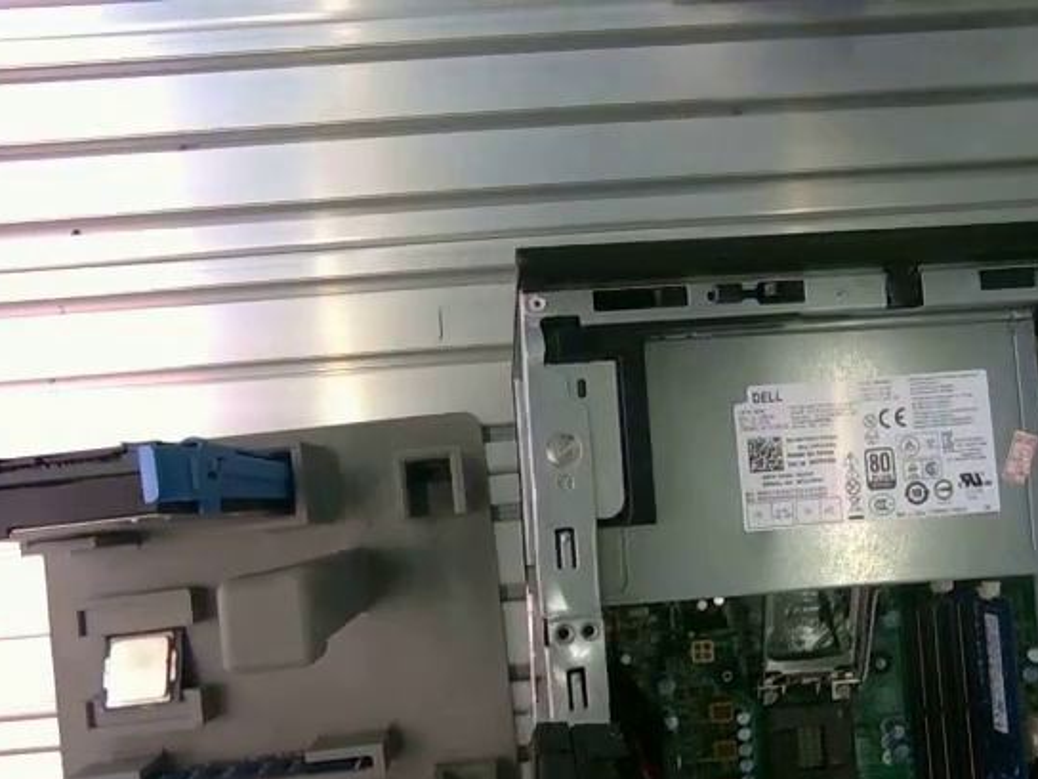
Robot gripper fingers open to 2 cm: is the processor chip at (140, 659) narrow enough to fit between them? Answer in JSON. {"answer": false}
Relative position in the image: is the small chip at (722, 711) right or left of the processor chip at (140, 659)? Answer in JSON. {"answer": "right"}
